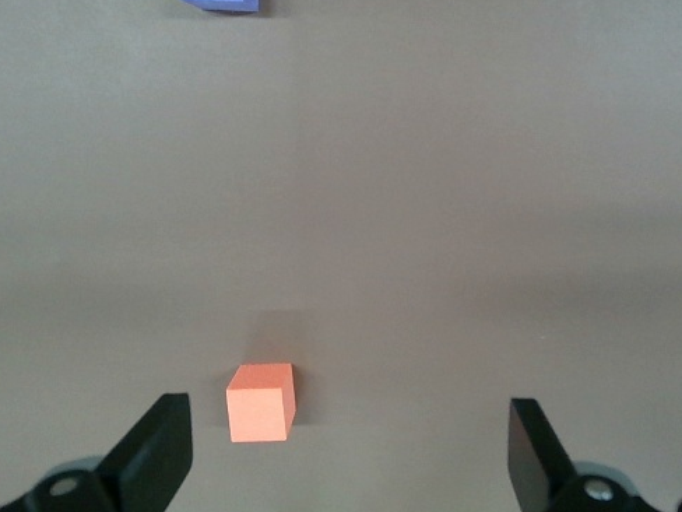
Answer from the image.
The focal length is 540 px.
- Before the grasp: does the orange block fit within a 100 millimeters grip aperture? (Y/N)
- Y
- Compute the depth of the orange block in camera coordinates. Reply in plain English.
- The orange block appears at a camera distance of 578 millimeters.
